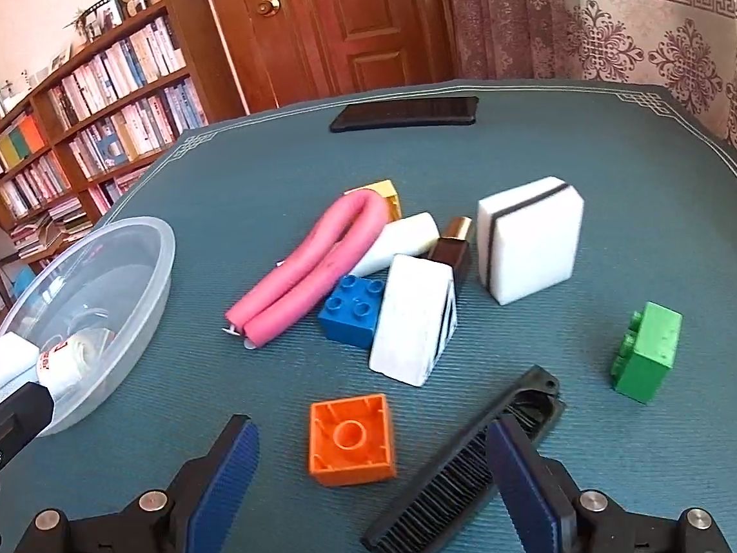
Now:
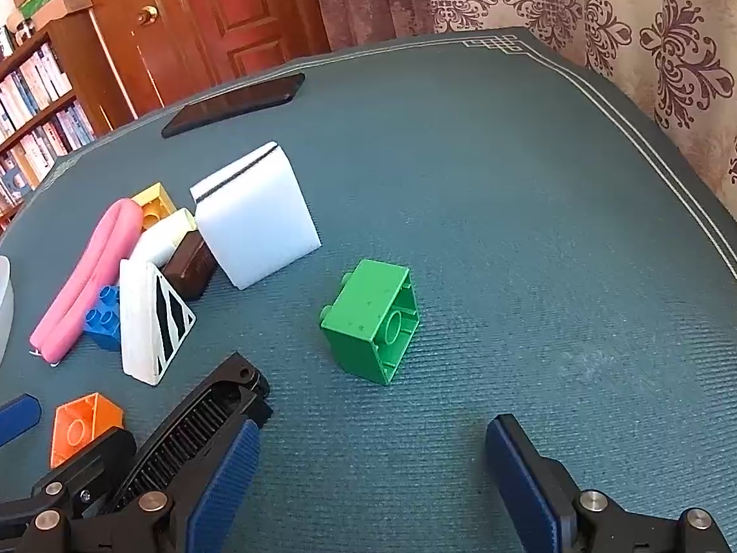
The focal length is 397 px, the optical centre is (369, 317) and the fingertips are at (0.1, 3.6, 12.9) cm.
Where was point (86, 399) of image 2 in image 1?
[366, 399]
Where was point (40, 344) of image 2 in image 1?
[244, 323]
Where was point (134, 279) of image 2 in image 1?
[417, 277]
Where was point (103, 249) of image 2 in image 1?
[340, 237]
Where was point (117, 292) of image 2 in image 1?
[375, 286]
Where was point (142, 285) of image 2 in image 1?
[433, 286]
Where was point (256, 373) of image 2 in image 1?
[558, 385]
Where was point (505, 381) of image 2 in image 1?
[718, 408]
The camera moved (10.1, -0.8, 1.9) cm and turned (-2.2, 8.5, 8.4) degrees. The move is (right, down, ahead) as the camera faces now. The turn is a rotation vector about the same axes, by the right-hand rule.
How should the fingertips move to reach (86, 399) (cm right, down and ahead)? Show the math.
Same point in image 1: (366, 399)
Lens distortion: too large to triangulate
Estimated depth ~ 13.8 cm
Right of the camera ~ -12.3 cm
Down from the camera ~ 3.6 cm
From the fingertips = (right, down, depth) - fingertips = (-12.3, 3.6, 13.8) - (0.1, 3.6, 12.9) = (-12.4, 0.0, 0.9) cm
Between the fingers? no
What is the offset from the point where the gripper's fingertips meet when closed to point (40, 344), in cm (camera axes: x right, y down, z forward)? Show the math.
Same point in image 1: (244, 323)
Lens distortion: too large to triangulate
Estimated depth ~ 18.0 cm
Right of the camera ~ -20.1 cm
Down from the camera ~ 1.7 cm
From the fingertips = (right, down, depth) - fingertips = (-20.1, 1.7, 18.0) - (0.1, 3.6, 12.9) = (-20.2, -1.9, 5.1) cm
Between the fingers? no
